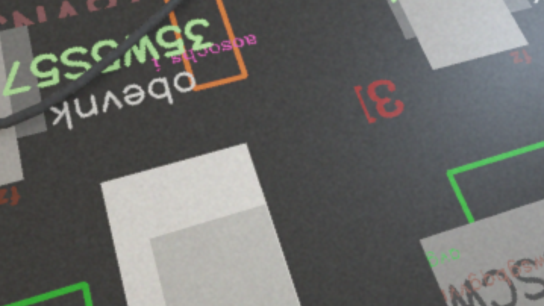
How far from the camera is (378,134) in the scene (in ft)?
0.760

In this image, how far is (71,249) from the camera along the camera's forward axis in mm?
207

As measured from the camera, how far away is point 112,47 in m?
0.239

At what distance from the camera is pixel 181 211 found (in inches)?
8.45

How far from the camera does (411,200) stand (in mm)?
222

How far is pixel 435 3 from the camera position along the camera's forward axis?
0.258m

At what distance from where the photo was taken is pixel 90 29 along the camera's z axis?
0.241 metres
